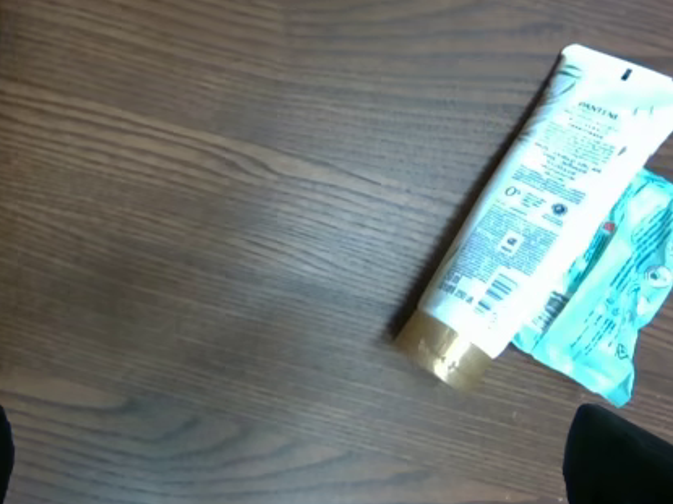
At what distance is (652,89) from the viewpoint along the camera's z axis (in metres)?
0.31

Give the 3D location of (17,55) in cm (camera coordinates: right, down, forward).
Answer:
(-18.7, -11.5, 28.7)

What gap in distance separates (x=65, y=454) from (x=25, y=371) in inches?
2.13

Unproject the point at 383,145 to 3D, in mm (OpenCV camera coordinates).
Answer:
(27, -64, 319)

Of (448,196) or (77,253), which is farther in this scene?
(448,196)

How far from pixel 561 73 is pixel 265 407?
0.26 meters

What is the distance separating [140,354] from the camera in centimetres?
29.8

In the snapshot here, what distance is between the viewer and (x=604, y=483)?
0.08 meters

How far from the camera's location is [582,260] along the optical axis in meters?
0.30

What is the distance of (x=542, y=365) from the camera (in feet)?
1.09

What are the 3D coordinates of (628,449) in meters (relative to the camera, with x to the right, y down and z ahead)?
(0.042, 0.029, 0.081)

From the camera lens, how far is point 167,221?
300mm

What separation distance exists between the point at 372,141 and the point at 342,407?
159mm

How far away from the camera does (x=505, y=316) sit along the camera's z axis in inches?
11.10

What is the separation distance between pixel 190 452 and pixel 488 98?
0.910ft

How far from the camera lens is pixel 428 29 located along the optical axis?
323 mm

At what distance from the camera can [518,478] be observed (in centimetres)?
33.1

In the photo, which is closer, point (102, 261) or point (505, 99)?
point (102, 261)

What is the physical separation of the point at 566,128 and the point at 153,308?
25.7cm

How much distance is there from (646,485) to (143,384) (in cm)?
27.6
